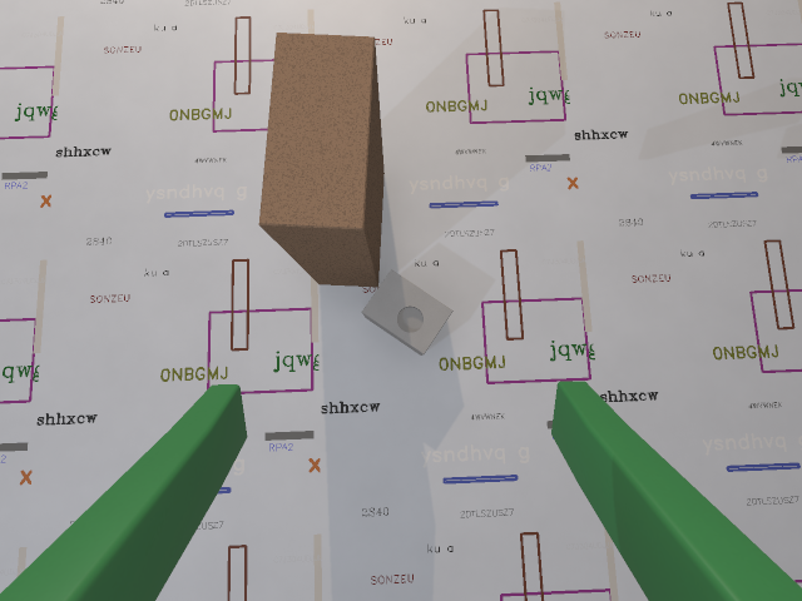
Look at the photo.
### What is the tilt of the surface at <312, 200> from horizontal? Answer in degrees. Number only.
0

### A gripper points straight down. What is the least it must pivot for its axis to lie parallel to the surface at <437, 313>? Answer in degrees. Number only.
90

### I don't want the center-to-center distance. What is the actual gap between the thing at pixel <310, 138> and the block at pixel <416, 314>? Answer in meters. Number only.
0.007

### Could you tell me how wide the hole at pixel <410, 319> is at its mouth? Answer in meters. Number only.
0.022

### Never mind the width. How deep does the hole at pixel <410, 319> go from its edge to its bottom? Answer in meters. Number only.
0.005

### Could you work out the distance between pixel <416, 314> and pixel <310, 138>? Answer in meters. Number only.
0.174

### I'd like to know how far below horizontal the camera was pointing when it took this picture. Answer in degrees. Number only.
82

